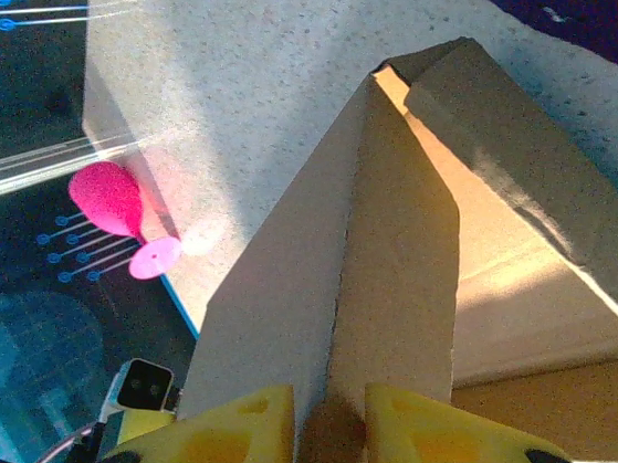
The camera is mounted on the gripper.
Question: Where along the depth axis is the surface at column 230, row 20, counting from the camera? Use a full sentence.
Answer: The photo places the surface at column 230, row 20 at a depth of 32.1 centimeters.

Question: Where along the depth axis is the surface at column 278, row 417, counting from the camera? Use a full sentence.
Answer: The photo places the surface at column 278, row 417 at a depth of 7.4 centimeters.

Question: Where along the depth axis is the surface at column 171, row 187, counting from the camera? Use a full sentence.
Answer: The photo places the surface at column 171, row 187 at a depth of 54.6 centimeters.

Question: Where along the depth axis is the surface at column 200, row 155, counting from the camera? Use a full sentence.
Answer: The photo places the surface at column 200, row 155 at a depth of 44.7 centimeters.

Question: Where along the depth axis is the surface at column 381, row 448, counting from the camera? Use a full sentence.
Answer: The photo places the surface at column 381, row 448 at a depth of 6.5 centimeters.

